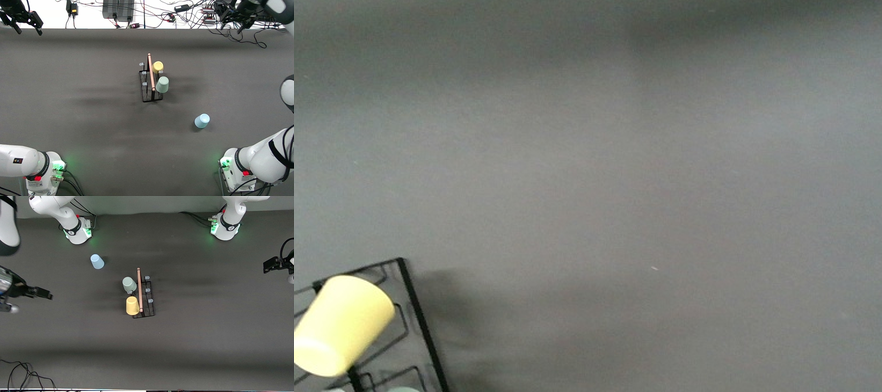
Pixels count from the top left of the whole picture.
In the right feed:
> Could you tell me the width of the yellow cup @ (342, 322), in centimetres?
6.9 cm
